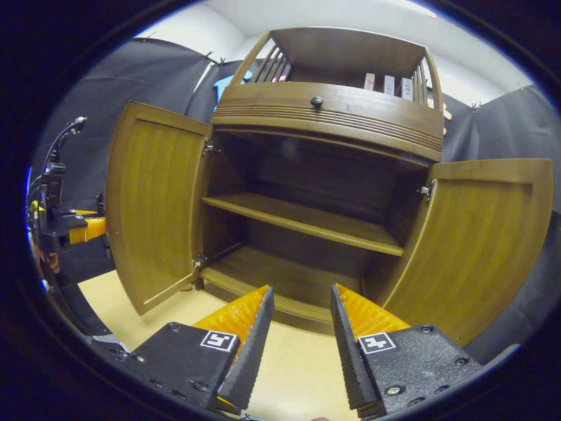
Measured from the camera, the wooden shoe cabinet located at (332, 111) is 33cm away.
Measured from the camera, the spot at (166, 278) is 42cm away.
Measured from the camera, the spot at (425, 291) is 22cm away.
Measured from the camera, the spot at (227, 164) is 54cm away.
